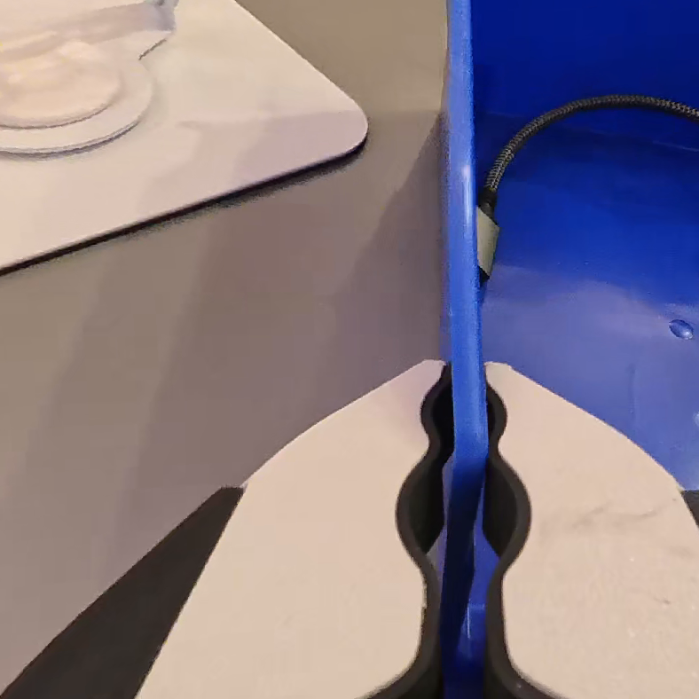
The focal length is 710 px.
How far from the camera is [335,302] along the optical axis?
10.15 inches

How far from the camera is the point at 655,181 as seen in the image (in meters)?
0.310

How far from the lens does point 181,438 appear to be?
21.5 cm

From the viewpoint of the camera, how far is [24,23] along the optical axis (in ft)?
1.134

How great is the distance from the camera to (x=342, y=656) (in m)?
0.070

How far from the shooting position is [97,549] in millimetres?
191

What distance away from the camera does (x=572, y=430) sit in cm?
10.1

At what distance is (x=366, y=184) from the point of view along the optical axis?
0.305 meters

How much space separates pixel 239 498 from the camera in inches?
3.71
